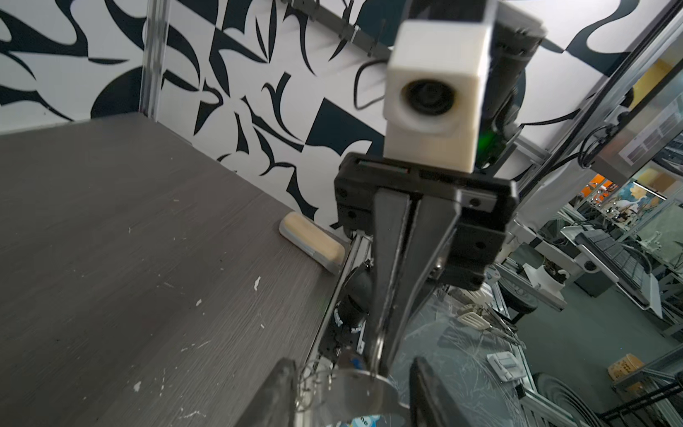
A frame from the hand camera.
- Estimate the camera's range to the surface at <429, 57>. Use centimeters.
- 9 cm.
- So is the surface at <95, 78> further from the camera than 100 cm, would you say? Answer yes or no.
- No.
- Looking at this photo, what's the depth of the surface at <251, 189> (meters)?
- 0.79 m.
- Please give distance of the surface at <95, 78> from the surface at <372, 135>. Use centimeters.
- 69 cm.
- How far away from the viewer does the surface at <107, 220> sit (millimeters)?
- 521 mm.
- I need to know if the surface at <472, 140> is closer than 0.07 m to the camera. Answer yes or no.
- No.
